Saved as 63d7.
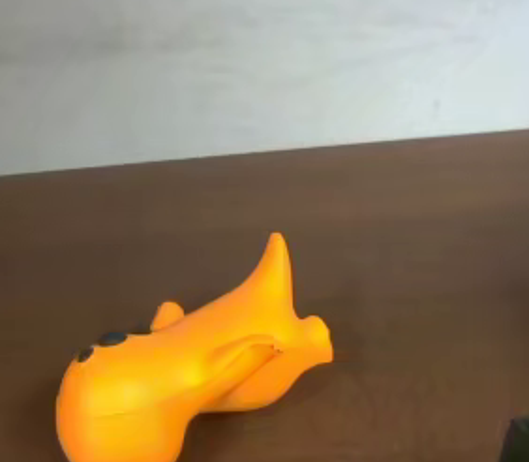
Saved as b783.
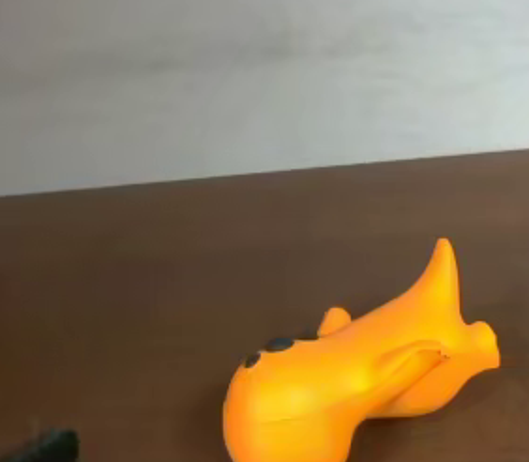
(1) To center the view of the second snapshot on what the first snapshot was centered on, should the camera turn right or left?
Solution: Right
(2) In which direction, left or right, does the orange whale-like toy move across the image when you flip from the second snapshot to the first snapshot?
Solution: Left
